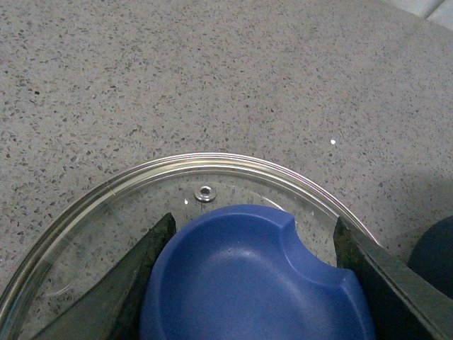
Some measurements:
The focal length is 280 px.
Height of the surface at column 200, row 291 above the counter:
53 mm
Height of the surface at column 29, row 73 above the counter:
0 mm
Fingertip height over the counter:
40 mm
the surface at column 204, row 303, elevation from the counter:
53 mm
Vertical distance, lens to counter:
131 mm
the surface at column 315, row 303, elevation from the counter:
58 mm
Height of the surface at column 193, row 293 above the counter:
53 mm
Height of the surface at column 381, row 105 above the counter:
0 mm
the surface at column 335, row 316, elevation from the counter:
61 mm
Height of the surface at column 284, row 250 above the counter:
59 mm
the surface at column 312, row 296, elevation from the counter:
58 mm
